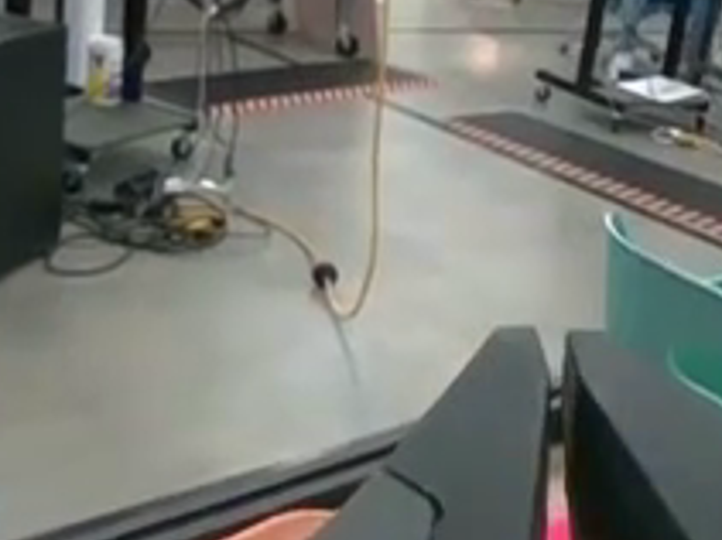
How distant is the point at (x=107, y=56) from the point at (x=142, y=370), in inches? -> around 65.3in
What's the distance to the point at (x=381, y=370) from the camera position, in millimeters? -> around 2431mm
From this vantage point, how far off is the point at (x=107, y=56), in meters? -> around 3.664m
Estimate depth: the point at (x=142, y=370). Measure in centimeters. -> around 232.7cm
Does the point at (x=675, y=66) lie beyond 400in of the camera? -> no
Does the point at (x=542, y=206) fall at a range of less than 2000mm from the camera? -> no
